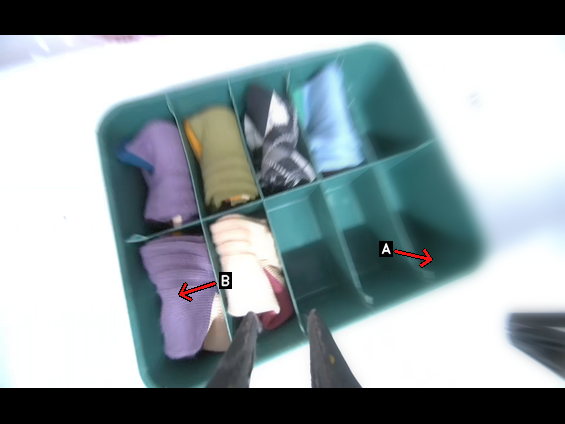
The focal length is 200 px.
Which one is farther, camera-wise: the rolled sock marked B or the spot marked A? the spot marked A
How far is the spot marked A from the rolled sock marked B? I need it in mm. 246 millimeters
